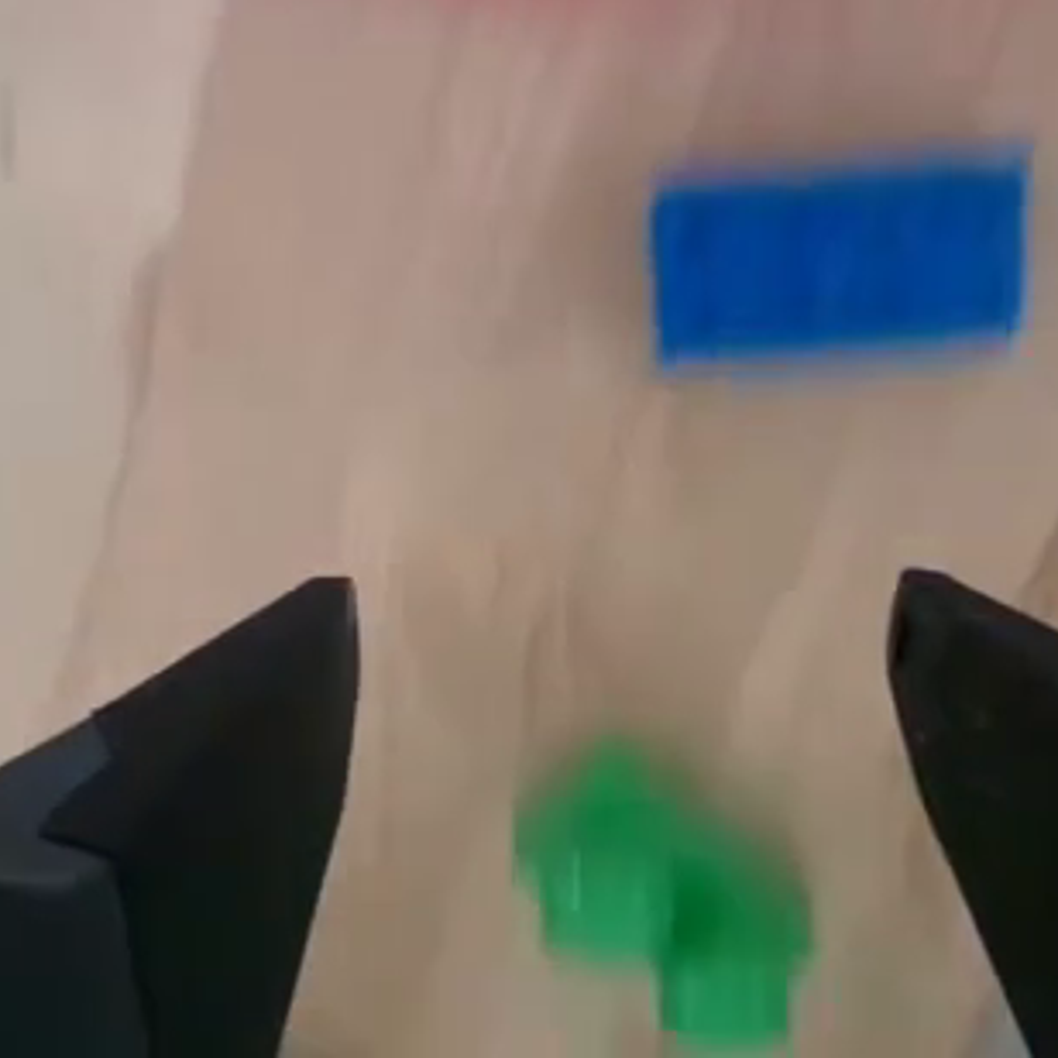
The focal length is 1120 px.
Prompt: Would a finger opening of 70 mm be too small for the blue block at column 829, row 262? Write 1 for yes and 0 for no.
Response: 0

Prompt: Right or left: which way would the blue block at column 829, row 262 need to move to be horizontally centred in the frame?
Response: left

